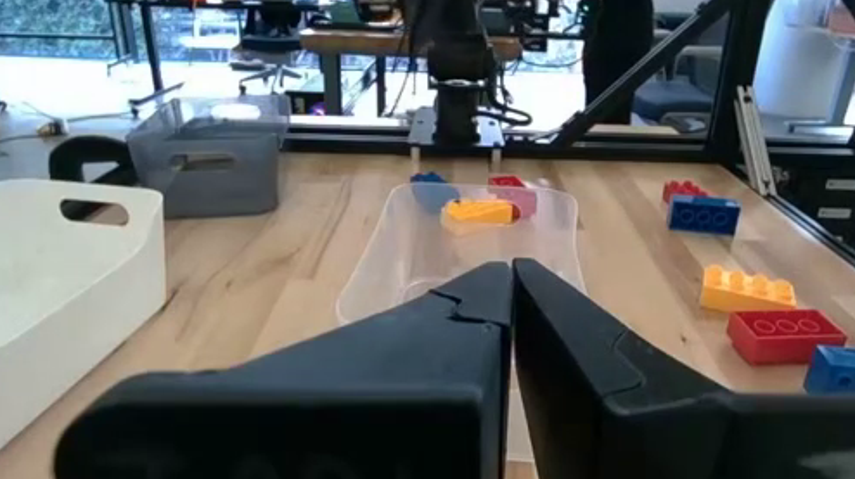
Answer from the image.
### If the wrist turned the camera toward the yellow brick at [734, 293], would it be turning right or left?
right

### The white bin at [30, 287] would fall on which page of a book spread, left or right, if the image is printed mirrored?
right

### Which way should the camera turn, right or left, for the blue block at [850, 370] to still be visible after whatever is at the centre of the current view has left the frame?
right

